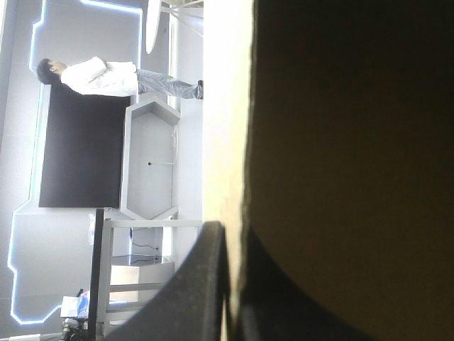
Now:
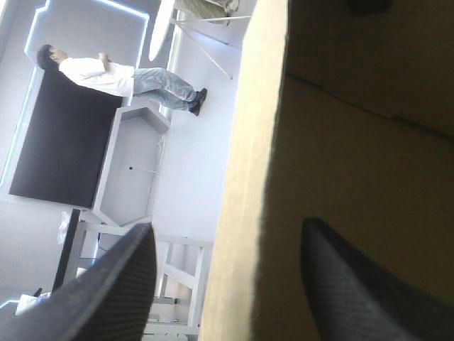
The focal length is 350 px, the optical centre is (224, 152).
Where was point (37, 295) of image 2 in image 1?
[79, 295]
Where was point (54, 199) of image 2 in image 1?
[82, 204]
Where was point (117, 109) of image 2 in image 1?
[126, 108]
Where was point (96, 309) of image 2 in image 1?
on the gripper
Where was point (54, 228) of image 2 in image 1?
[84, 231]
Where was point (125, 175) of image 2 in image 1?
[145, 171]
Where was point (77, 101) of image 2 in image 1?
[87, 107]
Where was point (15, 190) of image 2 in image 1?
[43, 203]
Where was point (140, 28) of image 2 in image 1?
[136, 23]
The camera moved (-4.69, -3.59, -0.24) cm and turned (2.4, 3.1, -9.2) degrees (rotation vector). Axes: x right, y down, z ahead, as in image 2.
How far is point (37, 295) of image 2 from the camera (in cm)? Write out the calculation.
Same point in image 1: (79, 295)
Lens distortion: small
Without the rotation = (79, 295) rotated by (-2.4, -3.1, 9.2) degrees = (30, 289)
Shift in x = 30 − 37 = -7 px, too small to triangulate
Depth ≈ 241.4 cm
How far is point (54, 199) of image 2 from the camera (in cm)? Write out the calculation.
Same point in image 1: (82, 204)
Lens distortion: small
Without the rotation = (82, 204) rotated by (-2.4, -3.1, 9.2) degrees = (51, 195)
Shift in y = 195 − 199 = -4 px, too small to triangulate
Depth ≈ 415.1 cm
